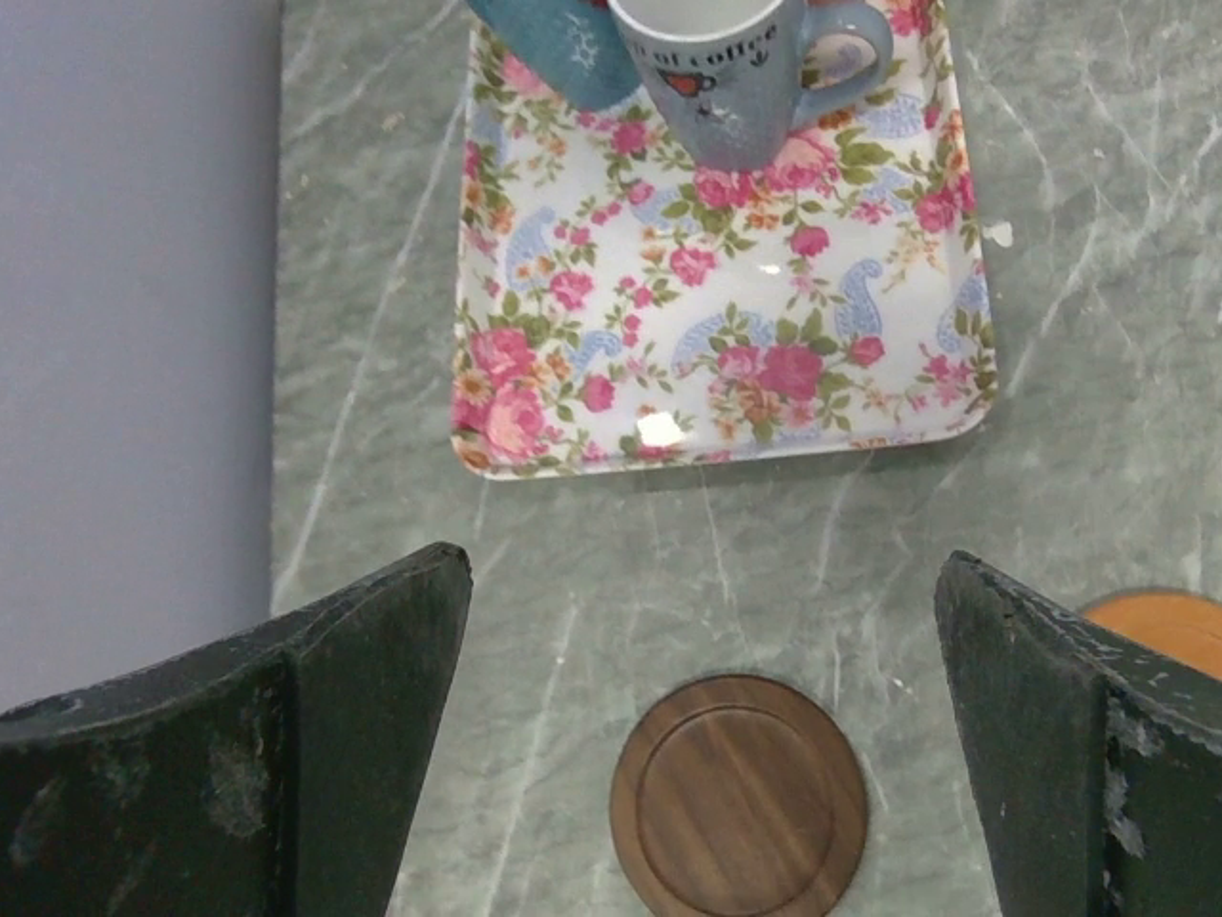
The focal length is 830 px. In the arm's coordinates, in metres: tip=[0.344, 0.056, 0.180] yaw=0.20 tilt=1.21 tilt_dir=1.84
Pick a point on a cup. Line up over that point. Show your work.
Cup: pixel (718, 52)
Spot straight below the gripper: (795, 649)
Gap right in the picture ≈ -0.012 m
Gap up in the picture ≈ 0.184 m
Picture right, in the arm's axes = (cos(yaw), sin(yaw)) = (cos(0.20), sin(0.20)) = (0.980, 0.199)
Picture up, in the arm's axes = (-sin(yaw), cos(yaw)) = (-0.199, 0.980)
Move = gap right × picture right + gap up × picture up = -0.012 × (0.980, 0.199) + 0.184 × (-0.199, 0.980) = (-0.048, 0.178) m
Target = tip + move = (0.344, 0.056) + (-0.048, 0.178) = (0.296, 0.234) m
Distance to move = √((-0.048)² + 0.178²) = 0.184 m
Already lined up (within 0.02 m)? 0.184 ≥ 0.02, so no
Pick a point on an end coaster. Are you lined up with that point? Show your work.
End coaster: pixel (736, 791)
Spot straight below the gripper: (795, 649)
Gap right in the picture ≈ -0.020 m
Gap up in the picture ≈ -0.050 m
Picture right, in the arm's axes = (cos(yaw), sin(yaw)) = (cos(0.20), sin(0.20)) = (0.980, 0.199)
Picture up, in the arm's axes = (-sin(yaw), cos(yaw)) = (-0.199, 0.980)
Move = gap right × picture right + gap up × picture up = -0.020 × (0.980, 0.199) + (-0.050) × (-0.199, 0.980) = (-0.010, -0.053) m
Target = tip + move = (0.344, 0.056) + (-0.010, -0.053) = (0.334, 0.003) m
Distance to move = √((-0.010)² + (-0.053)²) = 0.054 m
Lined up (within 0.02 m)? 0.054 ≥ 0.02, so no
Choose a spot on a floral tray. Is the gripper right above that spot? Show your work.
Floral tray: pixel (718, 316)
Spot straight below the gripper: (795, 649)
Gap right in the picture ≈ -0.028 m
Gap up in the picture ≈ 0.133 m
Picture right, in the arm's axes = (cos(yaw), sin(yaw)) = (cos(0.20), sin(0.20)) = (0.980, 0.199)
Picture up, in the arm's axes = (-sin(yaw), cos(yaw)) = (-0.199, 0.980)
Move = gap right × picture right + gap up × picture up = -0.028 × (0.980, 0.199) + 0.133 × (-0.199, 0.980) = (-0.054, 0.125) m
Target = tip + move = (0.344, 0.056) + (-0.054, 0.125) = (0.290, 0.181) m
Distance to move = √((-0.054)² + 0.125²) = 0.136 m
Lined up (within 0.02 m)? 0.136 ≥ 0.02, so no
